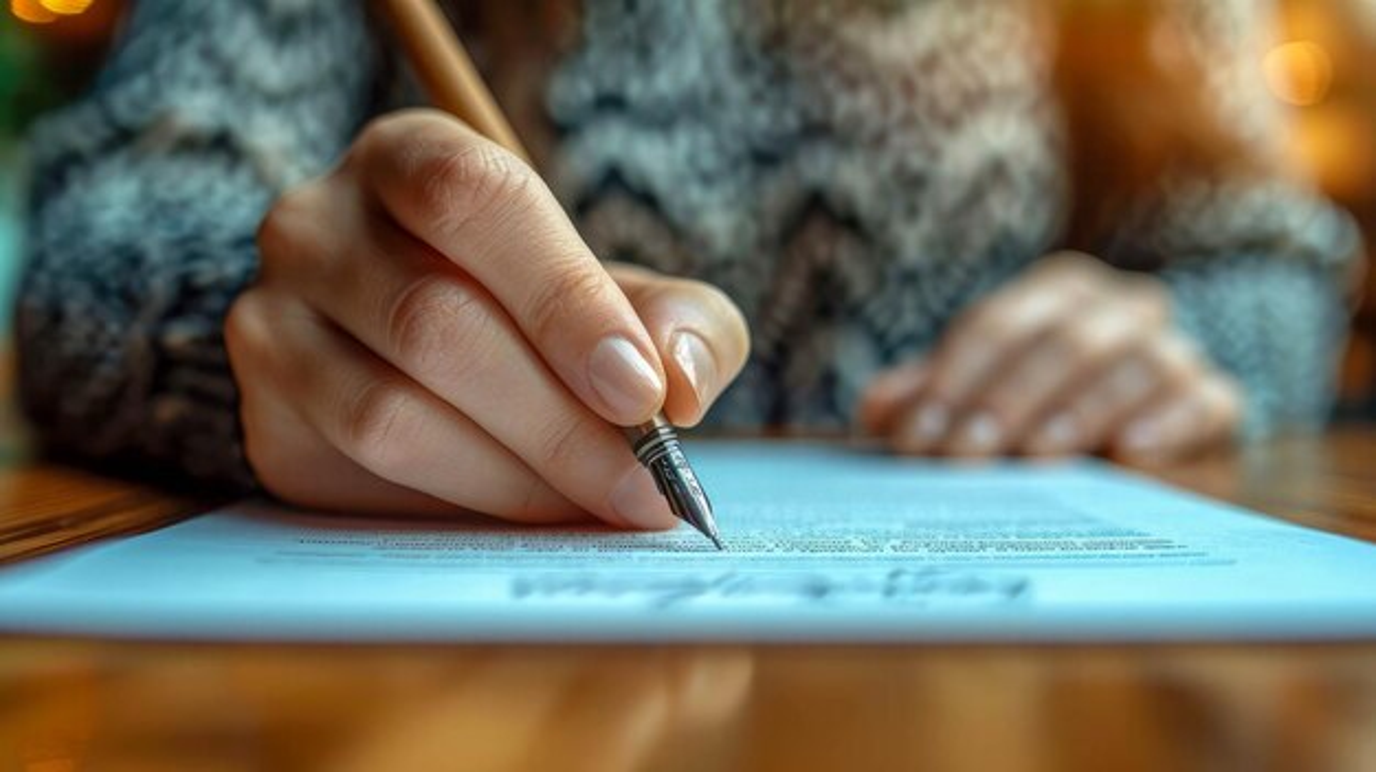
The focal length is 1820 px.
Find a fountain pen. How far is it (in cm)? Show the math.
Location: (673, 476)
Endpoints: (642, 425), (719, 548)
Size in pixels = √((719 − 642)² + (548 − 425)²) = 145 px
Physical size ≈ 2.3 cm
Distance from the camera = focal length × physical size ÷ size in pixels = 1820 × 2.3 ÷ 145 = 28.9 cm
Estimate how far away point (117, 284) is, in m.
0.418
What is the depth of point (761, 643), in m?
0.228
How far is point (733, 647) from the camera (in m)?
0.227
